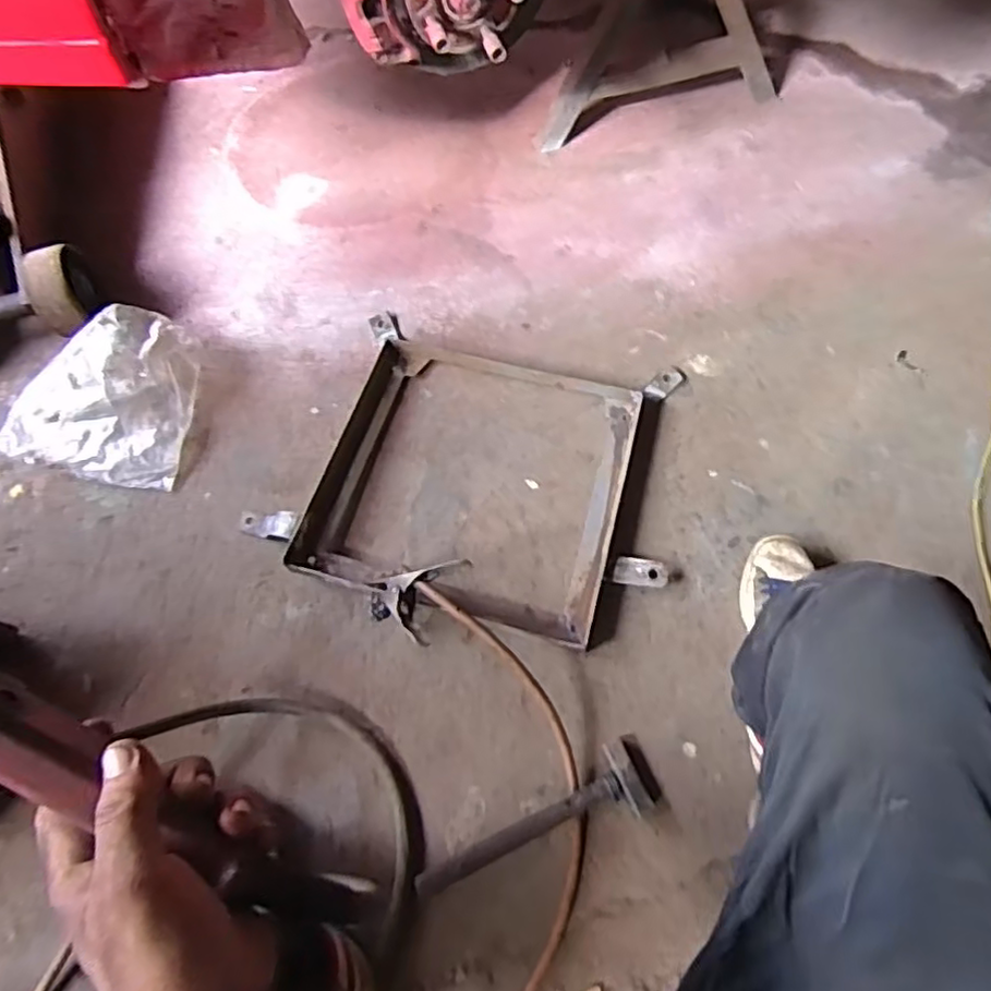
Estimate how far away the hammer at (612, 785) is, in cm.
74.5
